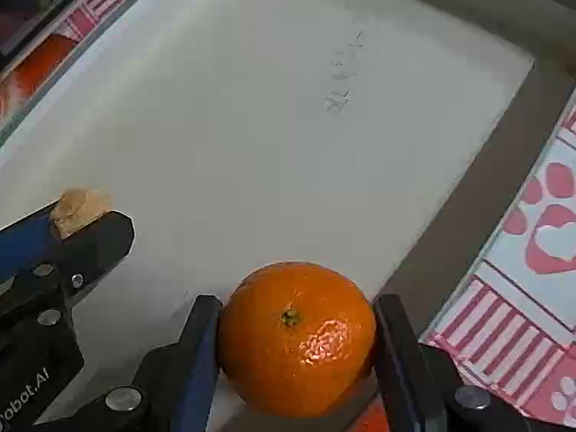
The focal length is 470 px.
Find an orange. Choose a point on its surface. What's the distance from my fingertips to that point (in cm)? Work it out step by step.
Where the fingertips would meet: pixel (298, 320), depth ≈ 12.9 cm
Orange: pixel (297, 339), depth ≈ 10.1 cm
Ahead = object depth - fingertip depth = 10.1 - 12.9 = -2.8 cm
Right of the fingertips ≈ 0.0 cm
Down from the fingertips ≈ -0.4 cm
Distance = sqrt(ahead^2 + right^2 + down^2) = sqrt((-2.8)^2 + 0.0^2 + (-0.4)^2) = 2.8 cm
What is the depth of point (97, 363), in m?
0.177
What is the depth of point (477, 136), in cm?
17.7
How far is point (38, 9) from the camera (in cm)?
125.8
